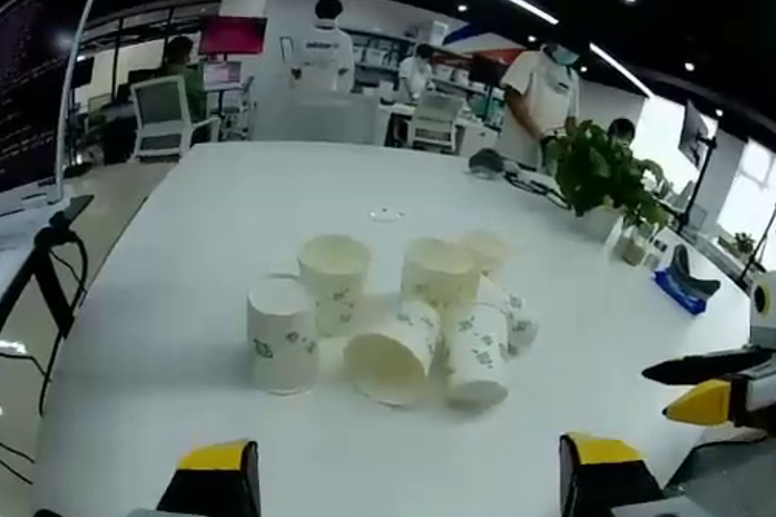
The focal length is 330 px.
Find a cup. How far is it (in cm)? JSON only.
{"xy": [334, 261], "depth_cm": 29.0}
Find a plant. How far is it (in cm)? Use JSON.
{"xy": [597, 172], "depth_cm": 65.8}
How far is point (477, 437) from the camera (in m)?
0.263
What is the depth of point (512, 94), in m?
1.410
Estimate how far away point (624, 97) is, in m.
4.309
